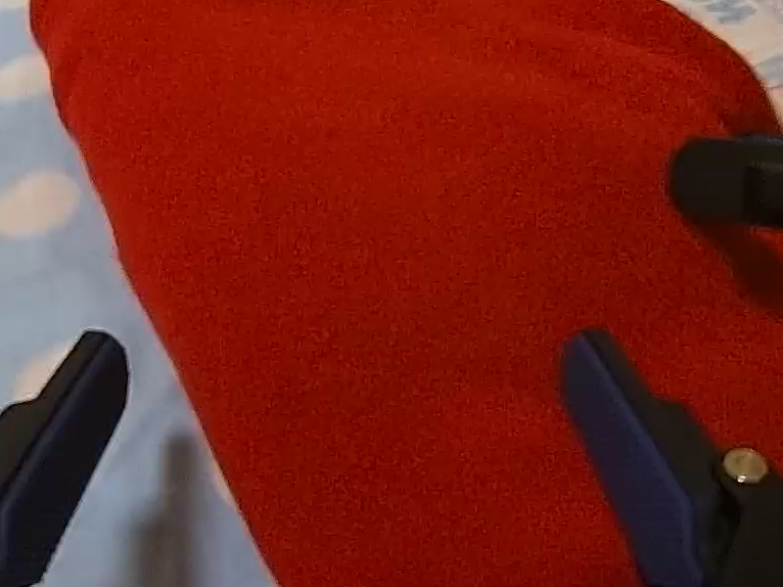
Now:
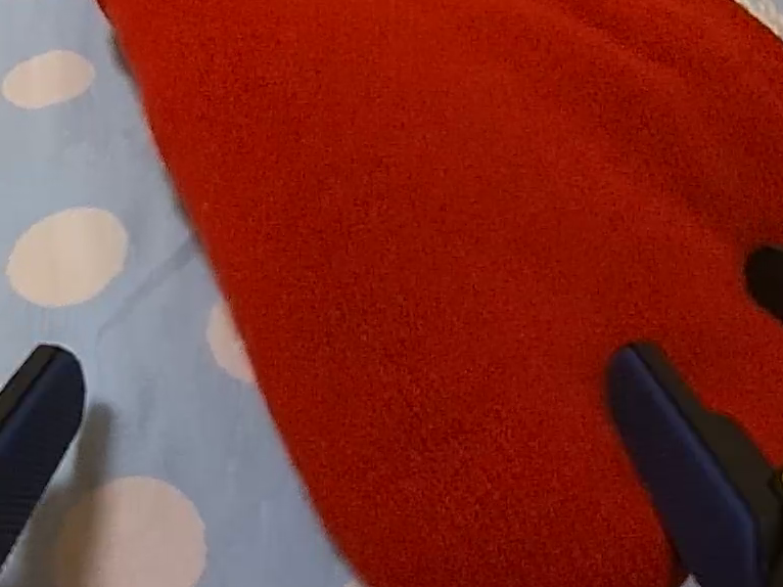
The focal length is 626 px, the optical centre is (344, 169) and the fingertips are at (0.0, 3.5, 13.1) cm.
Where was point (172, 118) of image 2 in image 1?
[140, 243]
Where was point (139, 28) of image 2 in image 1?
[103, 146]
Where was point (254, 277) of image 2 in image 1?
[227, 404]
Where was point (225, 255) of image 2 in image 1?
[200, 383]
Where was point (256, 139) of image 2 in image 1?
[225, 256]
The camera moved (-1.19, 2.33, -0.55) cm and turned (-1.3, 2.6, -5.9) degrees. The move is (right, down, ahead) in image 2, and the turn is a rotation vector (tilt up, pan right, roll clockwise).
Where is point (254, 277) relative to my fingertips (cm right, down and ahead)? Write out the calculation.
In image 1: (227, 404)
Lens distortion: too large to triangulate
Depth ≈ 12.0 cm
Right of the camera = (x − centre x) × depth / focal length = (254 − 344) × 12.0 / 626 = -1.7 cm
Down from the camera = (y − centre y) × depth / focal length = (277 − 169) × 12.0 / 626 = 2.1 cm
From the fingertips = (right, down, depth) − fingertips = (-1.7, 2.1, 12.0) − (0.0, 3.5, 13.1) = (-1.7, -1.4, -1.1) cm
Between the fingers? maybe
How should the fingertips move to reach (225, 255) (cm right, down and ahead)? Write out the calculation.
In image 1: (200, 383)
Lens distortion: too large to triangulate
Depth ≈ 12.6 cm
Right of the camera = (x − centre x) × depth / focal length = (225 − 344) × 12.6 / 626 = -2.4 cm
Down from the camera = (y − centre y) × depth / focal length = (255 − 169) × 12.6 / 626 = 1.7 cm
From the fingertips = (right, down, depth) − fingertips = (-2.4, 1.7, 12.6) − (0.0, 3.5, 13.1) = (-2.4, -1.8, -0.5) cm
Between the fingers? maybe
